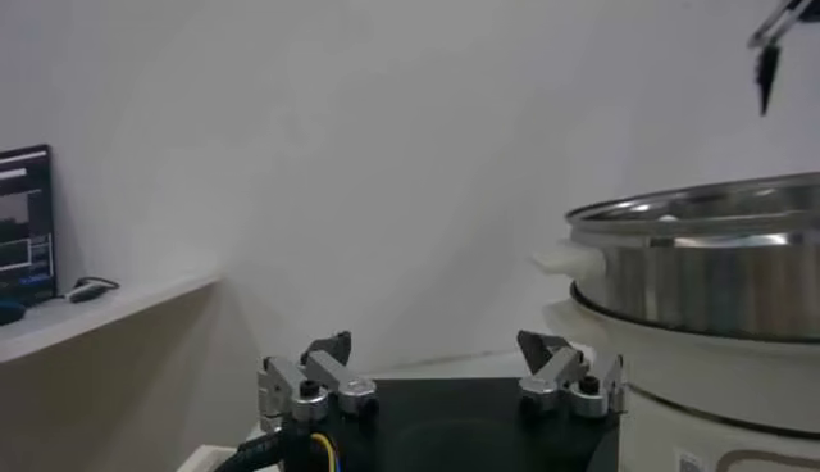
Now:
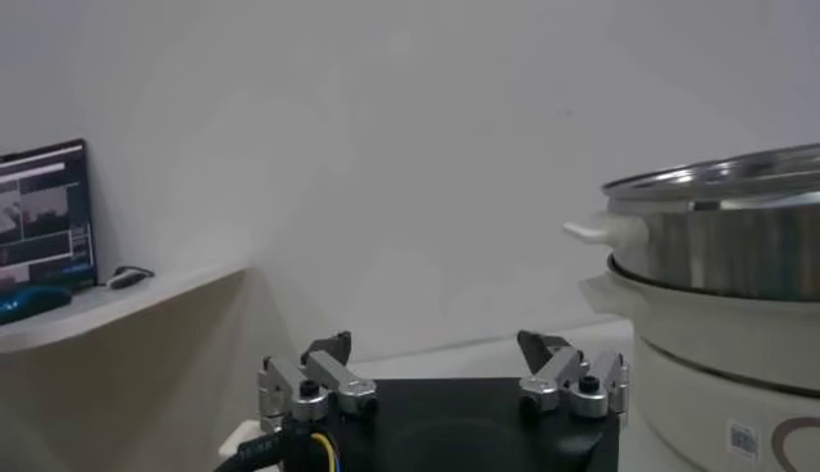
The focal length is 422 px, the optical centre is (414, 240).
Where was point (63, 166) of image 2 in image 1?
[24, 171]
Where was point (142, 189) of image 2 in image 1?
[109, 197]
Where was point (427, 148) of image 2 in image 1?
[401, 163]
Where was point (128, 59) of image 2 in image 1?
[97, 64]
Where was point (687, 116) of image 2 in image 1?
[654, 140]
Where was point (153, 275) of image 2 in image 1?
[117, 286]
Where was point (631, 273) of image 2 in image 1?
[590, 302]
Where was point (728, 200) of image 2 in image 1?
[681, 238]
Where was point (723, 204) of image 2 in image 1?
[677, 242]
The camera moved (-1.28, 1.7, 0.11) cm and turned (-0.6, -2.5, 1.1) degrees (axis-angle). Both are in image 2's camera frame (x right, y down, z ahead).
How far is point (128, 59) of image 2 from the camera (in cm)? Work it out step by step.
In image 1: (97, 64)
Lens distortion: small
With the camera's turn undone = (97, 64) rotated by (0.6, 2.5, -1.1) degrees = (120, 70)
Disparity in y = 70 - 59 = 11 px
Pixels from centre = 70 - 240 = -170 px
Depth = (focal length · move down - pixels from centre · move ahead) / disparity = (422 · 1.7 - (-170) · 0.11) / 11 = (717.4 - (-18.7)) / 11 = 736.1 / 11 = 66.9 cm
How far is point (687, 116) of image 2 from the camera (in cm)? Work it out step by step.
In image 1: (654, 140)
Lens distortion: small
With the camera's turn undone = (654, 140) rotated by (0.6, 2.5, -1.1) degrees = (678, 128)
Disparity in y = 128 - 116 = 12 px
Pixels from centre = 128 - 240 = -112 px
Depth = (focal length · move down - pixels from centre · move ahead) / disparity = (422 · 1.7 - (-112) · 0.11) / 12 = (717.4 - (-12.32)) / 12 = 729.72 / 12 = 60.8 cm
